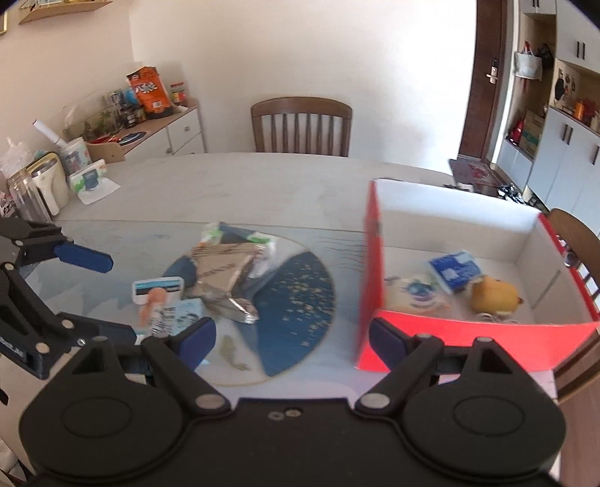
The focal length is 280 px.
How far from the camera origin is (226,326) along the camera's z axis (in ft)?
1.024

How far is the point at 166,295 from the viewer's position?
33.1 centimetres

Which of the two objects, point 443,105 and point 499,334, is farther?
point 443,105

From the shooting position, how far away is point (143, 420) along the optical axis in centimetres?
4.4

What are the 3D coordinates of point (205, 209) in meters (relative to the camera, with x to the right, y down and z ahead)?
(-0.166, -0.086, 0.496)

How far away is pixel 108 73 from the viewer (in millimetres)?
859

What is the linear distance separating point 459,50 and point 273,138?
38.99 inches

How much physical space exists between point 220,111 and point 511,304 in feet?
4.475

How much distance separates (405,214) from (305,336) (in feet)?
0.695

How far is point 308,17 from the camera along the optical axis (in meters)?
0.846

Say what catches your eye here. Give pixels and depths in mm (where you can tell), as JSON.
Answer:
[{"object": "red box", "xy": [468, 341]}, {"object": "wooden chair", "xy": [302, 125], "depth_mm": 1198}, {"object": "yellow plush toy", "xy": [492, 296], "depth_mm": 271}, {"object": "round blue mat", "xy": [300, 299], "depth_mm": 340}, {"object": "silver foil packet", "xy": [224, 284], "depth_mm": 304}, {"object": "blue packet", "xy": [453, 269], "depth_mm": 290}]

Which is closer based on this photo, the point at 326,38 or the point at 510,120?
the point at 326,38

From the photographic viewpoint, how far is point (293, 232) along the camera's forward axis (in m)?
0.439

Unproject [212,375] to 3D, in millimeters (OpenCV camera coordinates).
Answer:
(-86, 126, 266)

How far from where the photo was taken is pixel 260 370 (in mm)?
272

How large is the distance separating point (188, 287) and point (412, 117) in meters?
1.216

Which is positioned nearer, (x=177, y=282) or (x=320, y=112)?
(x=177, y=282)

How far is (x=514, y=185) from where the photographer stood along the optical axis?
2065mm
